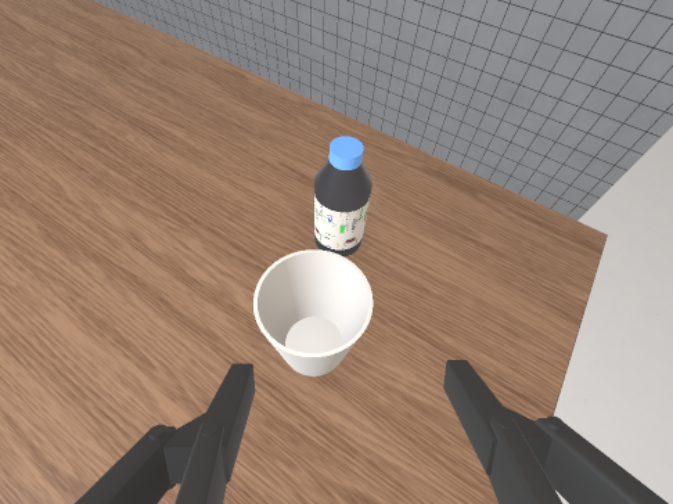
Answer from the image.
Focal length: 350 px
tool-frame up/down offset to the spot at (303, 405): 13.3 cm down.
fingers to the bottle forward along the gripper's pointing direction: 20.6 cm.
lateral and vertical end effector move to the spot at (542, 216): 27.2 cm right / 0.2 cm up.
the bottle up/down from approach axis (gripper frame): 4.3 cm up.
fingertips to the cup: 20.7 cm.
